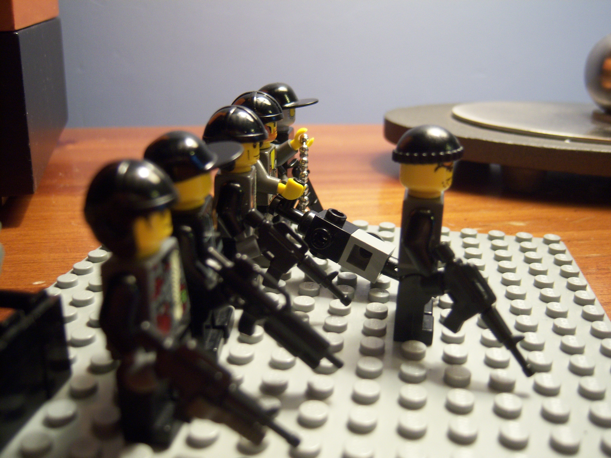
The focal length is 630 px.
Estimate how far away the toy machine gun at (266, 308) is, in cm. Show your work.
Opposite edges: (207, 249), (315, 367)
True size ≈ 2.8 cm
Apparent size = √((315 - 207)² + (367 - 249)²) = 160 px
Depth = focal length × true size / apparent size = 630 × 2.8 / 160 = 11.0 cm
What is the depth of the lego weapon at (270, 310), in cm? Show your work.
Opposite edges: (208, 248), (316, 367)
True size ≈ 2.8 cm
Apparent size = √((316 - 208)² + (367 - 248)²) = 161 px
Depth = focal length × true size / apparent size = 630 × 2.8 / 161 = 11.0 cm
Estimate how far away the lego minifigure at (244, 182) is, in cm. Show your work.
Opposite edges: (234, 105), (256, 257)
True size ≈ 3.4 cm
Apparent size = √((256 - 234)² + (257 - 105)²) = 154 px
Depth = focal length × true size / apparent size = 630 × 3.4 / 154 = 13.9 cm
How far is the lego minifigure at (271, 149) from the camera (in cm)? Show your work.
Opposite edges: (261, 91), (289, 199)
True size ≈ 2.9 cm
Apparent size = √((289 - 261)² + (199 - 91)²) = 112 px
Depth = focal length × true size / apparent size = 630 × 2.9 / 112 = 16.3 cm
